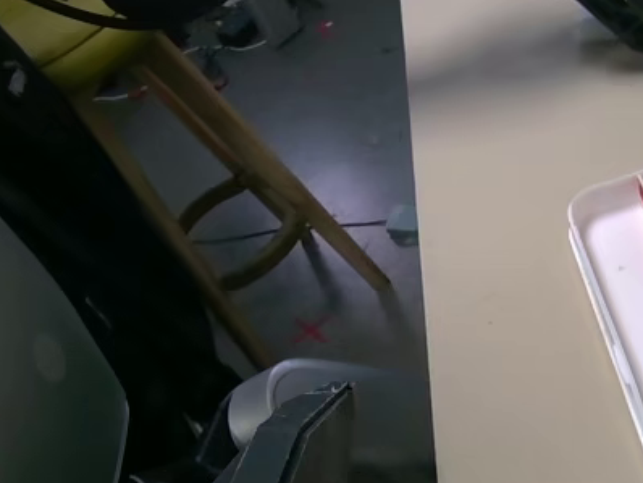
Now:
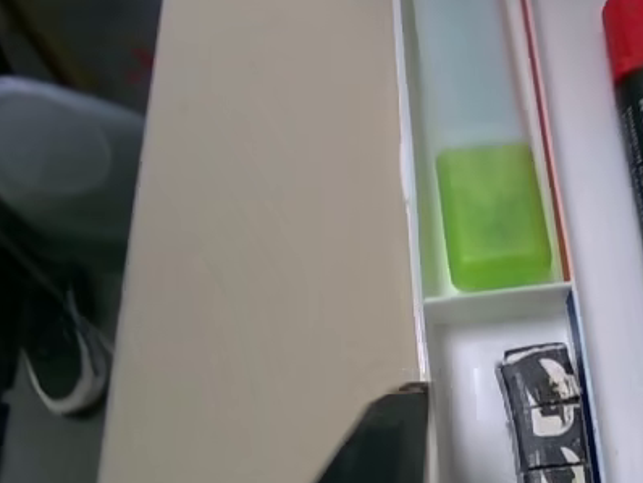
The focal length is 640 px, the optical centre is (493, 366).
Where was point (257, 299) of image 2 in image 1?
[533, 468]
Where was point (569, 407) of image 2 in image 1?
out of view
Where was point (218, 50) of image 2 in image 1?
[469, 314]
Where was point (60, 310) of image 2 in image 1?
out of view
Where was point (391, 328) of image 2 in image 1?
[632, 471]
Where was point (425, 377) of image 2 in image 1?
out of view
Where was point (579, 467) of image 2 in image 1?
out of view
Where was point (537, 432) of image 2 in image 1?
out of view
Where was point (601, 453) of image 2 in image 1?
out of view
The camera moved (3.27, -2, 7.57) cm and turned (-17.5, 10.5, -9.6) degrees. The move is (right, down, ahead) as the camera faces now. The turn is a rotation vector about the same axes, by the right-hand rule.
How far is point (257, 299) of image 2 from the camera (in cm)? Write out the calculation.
Same point in image 1: (533, 468)
Lens distortion: small
Corrected for the turn = (533, 468) rotated by (17.5, -10.5, 9.6) degrees = (414, 267)
Parallax in x = 414 - 257 = 157 px
Pixels from centre = 414 - 493 = -79 px
Depth = (focal length · move right - pixels from centre · move ahead) / parallax = (640 · 3.27 - (-79) · 7.57) / 157 = (2092.8 - (-598.03)) / 157 = 2690.83 / 157 = 17.1 cm
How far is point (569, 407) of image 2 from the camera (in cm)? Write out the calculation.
Same point in image 1: out of view, so can't triangulate
Depth ≈ 14.4 cm
